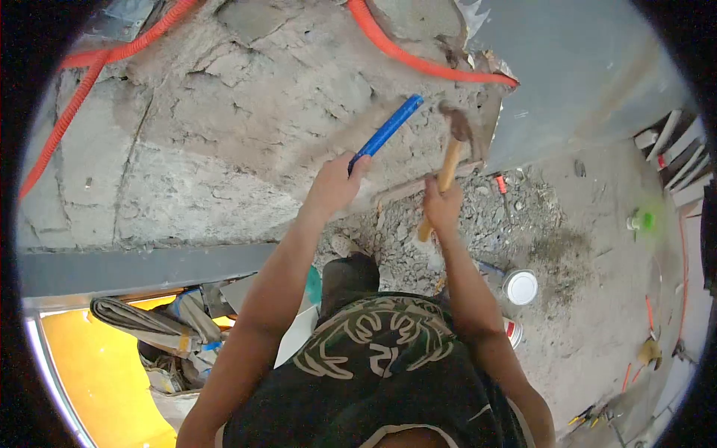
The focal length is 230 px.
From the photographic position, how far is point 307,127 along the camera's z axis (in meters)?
0.471

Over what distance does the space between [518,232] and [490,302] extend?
1001mm

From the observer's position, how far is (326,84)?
33.8 cm

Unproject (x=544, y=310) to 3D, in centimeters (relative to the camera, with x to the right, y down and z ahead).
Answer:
(110.0, 46.5, 108.4)

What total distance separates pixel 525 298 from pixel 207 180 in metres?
1.404

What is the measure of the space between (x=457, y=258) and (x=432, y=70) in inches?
13.90

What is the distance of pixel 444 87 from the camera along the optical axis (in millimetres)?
379

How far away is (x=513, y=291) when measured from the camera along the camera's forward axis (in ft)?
3.232

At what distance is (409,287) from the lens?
1.372m

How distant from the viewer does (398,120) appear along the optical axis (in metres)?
0.366

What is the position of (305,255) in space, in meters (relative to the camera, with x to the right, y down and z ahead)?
(-0.099, 0.028, 0.343)

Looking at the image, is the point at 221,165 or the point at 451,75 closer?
the point at 451,75

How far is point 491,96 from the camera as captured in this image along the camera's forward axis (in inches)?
18.19

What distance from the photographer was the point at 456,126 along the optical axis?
32.0 centimetres

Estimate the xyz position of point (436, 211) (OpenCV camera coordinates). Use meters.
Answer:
(0.124, -0.048, 0.417)

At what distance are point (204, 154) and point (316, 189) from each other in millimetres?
319

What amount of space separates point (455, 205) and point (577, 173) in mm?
1282

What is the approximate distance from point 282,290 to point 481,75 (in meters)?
0.550

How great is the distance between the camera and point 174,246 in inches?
32.65
